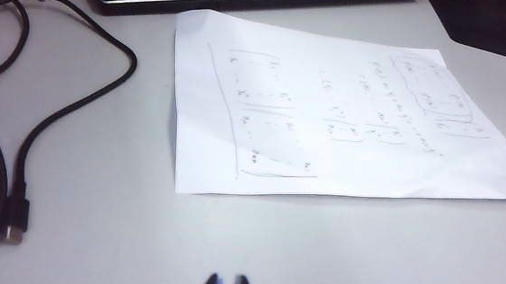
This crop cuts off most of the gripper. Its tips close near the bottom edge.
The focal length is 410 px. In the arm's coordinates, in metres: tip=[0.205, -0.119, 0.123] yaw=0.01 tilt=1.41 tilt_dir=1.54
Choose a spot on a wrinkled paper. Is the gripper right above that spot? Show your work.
Wrinkled paper: at (332, 121)
Where the gripper would land: below the picture
Gap right in the picture ≈ 0.084 m
Gap up in the picture ≈ 0.203 m
Picture right, in the arm's axes = (cos(yaw), sin(yaw)) = (cos(0.01), sin(0.01)) = (1.000, 0.010)
Picture up, in the arm's axes = (-sin(yaw), cos(yaw)) = (-0.010, 1.000)
Move = gap right * picture right + gap up * picture up = 0.084 * (1.000, 0.010) + 0.203 * (-0.010, 1.000) = (0.082, 0.204) m
Target = tip + move = (0.205, -0.119) + (0.082, 0.204) = (0.287, 0.085) m
Length of the move = sqrt(0.082^2 + 0.204^2) = 0.220 m
Lined up (within 0.02 m)? 0.220 >= 0.02, so no
